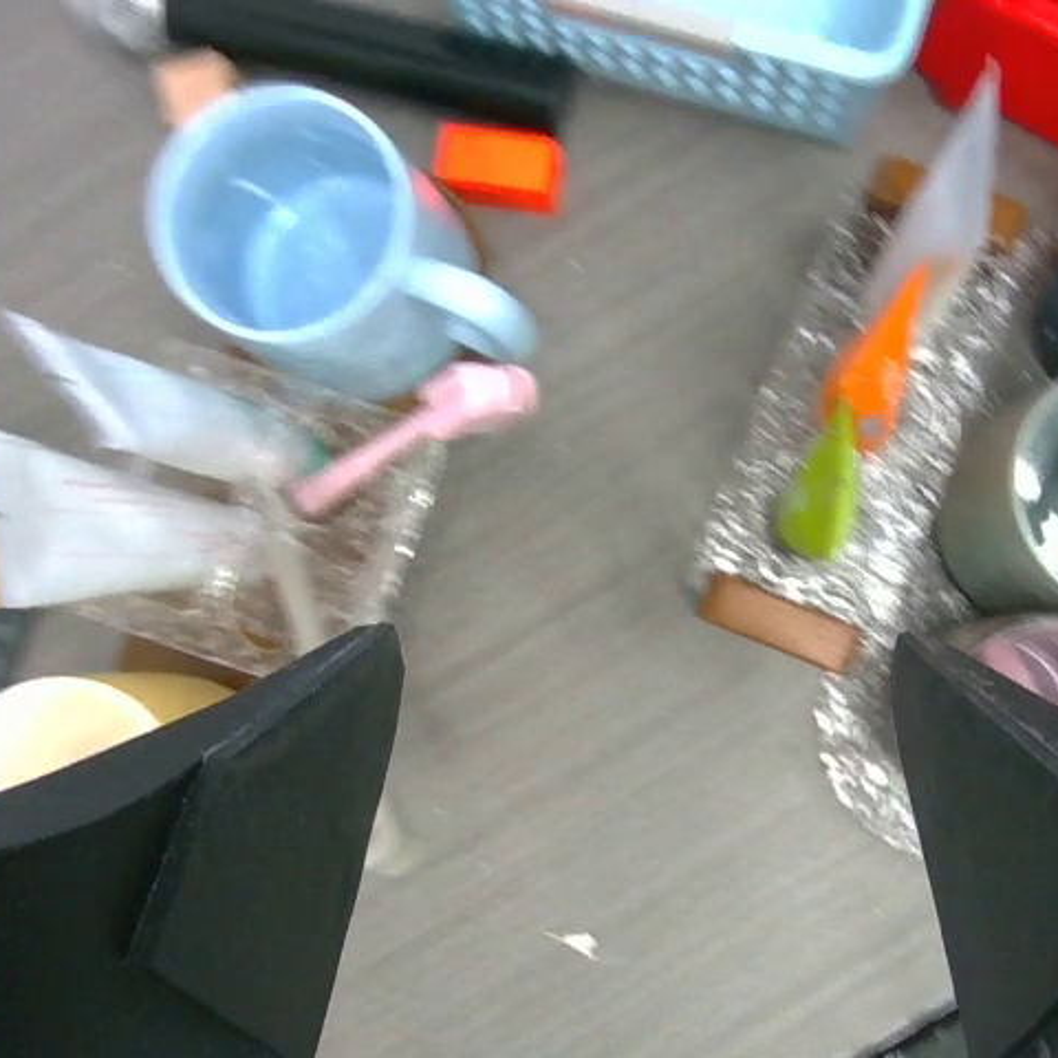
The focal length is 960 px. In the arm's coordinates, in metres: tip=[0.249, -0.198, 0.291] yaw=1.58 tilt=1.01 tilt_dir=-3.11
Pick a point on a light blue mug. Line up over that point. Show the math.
Light blue mug: pixel (305, 232)
Where the gripper would land: (669, 656)
Gap right in the image ≈ -0.154 m
Gap up in the image ≈ 0.179 m
Image right, in the arm's axes = (cos(yaw), sin(yaw)) = (cos(1.58), sin(1.58)) = (-0.009, 1.000)
Image up, in the arm's axes = (-sin(yaw), cos(yaw)) = (-1.000, -0.009)
Move = gap right × image right + gap up × image up = -0.154 × (-0.009, 1.000) + 0.179 × (-1.000, -0.009) = (-0.178, -0.156) m
Target = tip + move = (0.249, -0.198) + (-0.178, -0.156) = (0.071, -0.354) m
Length of the move = √((-0.178)² + (-0.156)²) = 0.237 m
Lined up to begin with (within 0.02 m)? 0.237 ≥ 0.02, so no
